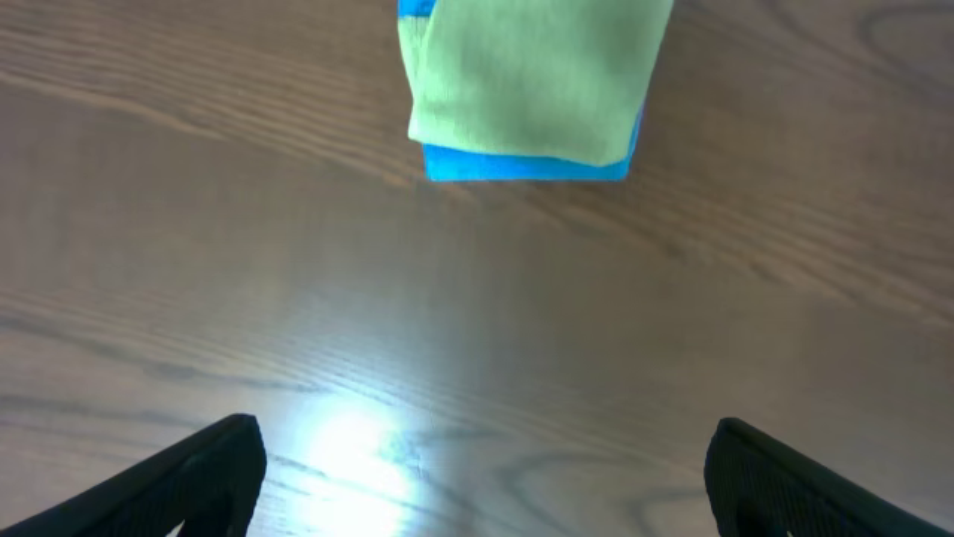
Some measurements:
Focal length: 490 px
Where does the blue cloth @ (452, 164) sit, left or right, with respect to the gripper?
left
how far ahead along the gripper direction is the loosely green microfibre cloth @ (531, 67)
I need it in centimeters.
25.2 centimeters
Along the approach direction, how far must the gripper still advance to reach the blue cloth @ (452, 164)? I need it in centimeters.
28.1 centimeters
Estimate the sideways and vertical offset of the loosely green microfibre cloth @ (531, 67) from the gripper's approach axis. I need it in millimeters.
32 millimeters right, 52 millimeters up
